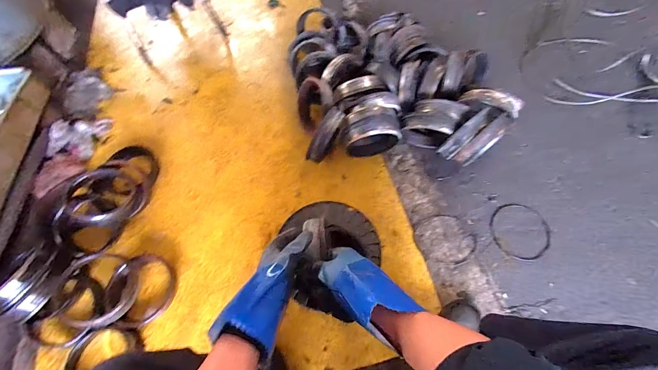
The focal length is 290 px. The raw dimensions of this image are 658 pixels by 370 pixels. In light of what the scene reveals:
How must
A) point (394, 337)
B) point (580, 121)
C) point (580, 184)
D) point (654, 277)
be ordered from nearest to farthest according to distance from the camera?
point (394, 337)
point (654, 277)
point (580, 184)
point (580, 121)

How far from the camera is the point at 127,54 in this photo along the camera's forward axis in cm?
110.2

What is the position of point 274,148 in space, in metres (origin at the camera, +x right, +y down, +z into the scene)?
(-0.170, -0.113, 0.910)

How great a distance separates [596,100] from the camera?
2.940 ft

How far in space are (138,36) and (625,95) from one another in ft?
5.157

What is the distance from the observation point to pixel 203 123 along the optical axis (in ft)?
3.146

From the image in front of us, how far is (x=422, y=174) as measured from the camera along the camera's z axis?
2.805ft

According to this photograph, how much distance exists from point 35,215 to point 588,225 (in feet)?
4.815

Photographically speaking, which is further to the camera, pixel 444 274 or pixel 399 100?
pixel 399 100

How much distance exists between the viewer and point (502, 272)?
2.379 ft

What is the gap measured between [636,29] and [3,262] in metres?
2.088

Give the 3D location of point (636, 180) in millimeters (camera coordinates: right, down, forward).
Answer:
(885, -14, 839)

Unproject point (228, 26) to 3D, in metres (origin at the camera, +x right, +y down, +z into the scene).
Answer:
(-0.399, -0.627, 1.155)

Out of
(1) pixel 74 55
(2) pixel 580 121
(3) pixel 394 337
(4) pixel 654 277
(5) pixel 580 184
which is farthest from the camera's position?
(1) pixel 74 55

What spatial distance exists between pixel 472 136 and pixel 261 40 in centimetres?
86.4

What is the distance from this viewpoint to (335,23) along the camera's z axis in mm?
919

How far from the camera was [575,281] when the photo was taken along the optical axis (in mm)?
698

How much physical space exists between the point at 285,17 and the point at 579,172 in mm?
1138

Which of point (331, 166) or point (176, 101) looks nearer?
point (331, 166)

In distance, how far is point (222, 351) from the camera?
34.3 centimetres

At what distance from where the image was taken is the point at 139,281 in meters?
0.715

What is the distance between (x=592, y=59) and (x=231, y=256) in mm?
1251

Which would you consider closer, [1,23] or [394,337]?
[394,337]
